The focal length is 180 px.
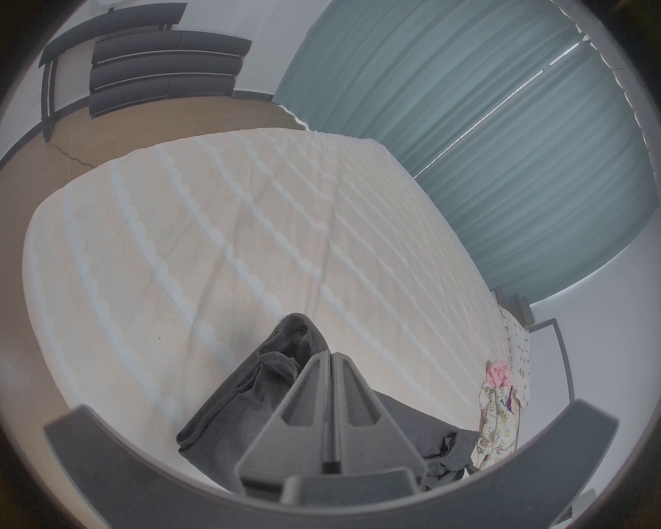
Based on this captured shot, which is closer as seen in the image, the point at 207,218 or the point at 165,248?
the point at 165,248

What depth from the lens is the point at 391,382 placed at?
243mm

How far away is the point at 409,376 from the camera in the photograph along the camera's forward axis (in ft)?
0.883

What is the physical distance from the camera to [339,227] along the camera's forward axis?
344 millimetres

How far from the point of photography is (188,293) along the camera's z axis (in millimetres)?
156

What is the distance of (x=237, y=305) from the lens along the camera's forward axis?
0.598 ft

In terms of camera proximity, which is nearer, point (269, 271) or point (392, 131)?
point (269, 271)

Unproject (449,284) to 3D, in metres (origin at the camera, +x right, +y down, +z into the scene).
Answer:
(0.414, 0.071, 0.548)

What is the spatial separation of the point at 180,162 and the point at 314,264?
0.267 meters

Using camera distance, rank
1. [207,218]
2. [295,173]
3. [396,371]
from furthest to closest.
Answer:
1. [295,173]
2. [396,371]
3. [207,218]

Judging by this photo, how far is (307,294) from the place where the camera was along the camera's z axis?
239 millimetres

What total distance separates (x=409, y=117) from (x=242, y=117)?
4.398ft

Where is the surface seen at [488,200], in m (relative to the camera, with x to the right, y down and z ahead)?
(1.229, -0.496, 1.060)

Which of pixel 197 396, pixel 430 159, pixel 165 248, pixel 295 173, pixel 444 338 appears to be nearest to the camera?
pixel 197 396

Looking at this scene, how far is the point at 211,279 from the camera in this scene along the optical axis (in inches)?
6.98

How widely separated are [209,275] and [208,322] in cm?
5.3

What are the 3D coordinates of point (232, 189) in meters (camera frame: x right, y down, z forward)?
(-0.152, -0.117, 0.246)

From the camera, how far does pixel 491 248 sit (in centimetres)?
122.0

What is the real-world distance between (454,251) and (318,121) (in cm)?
165.2

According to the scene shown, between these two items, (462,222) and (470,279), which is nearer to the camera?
(470,279)

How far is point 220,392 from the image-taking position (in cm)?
13.0

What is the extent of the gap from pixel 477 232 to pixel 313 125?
1.809m

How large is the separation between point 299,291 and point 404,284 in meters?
0.253
